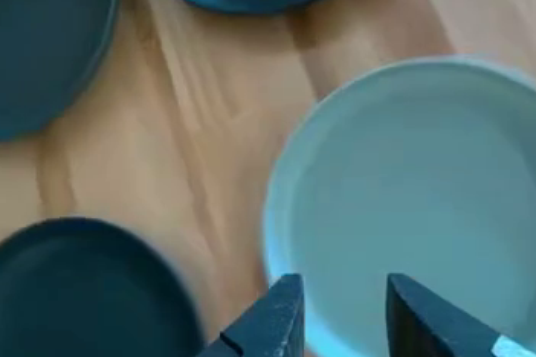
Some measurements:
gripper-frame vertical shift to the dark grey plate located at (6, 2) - 74 mm up.
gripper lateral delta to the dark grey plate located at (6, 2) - 242 mm left.
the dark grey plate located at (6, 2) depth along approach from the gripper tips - 320 mm.
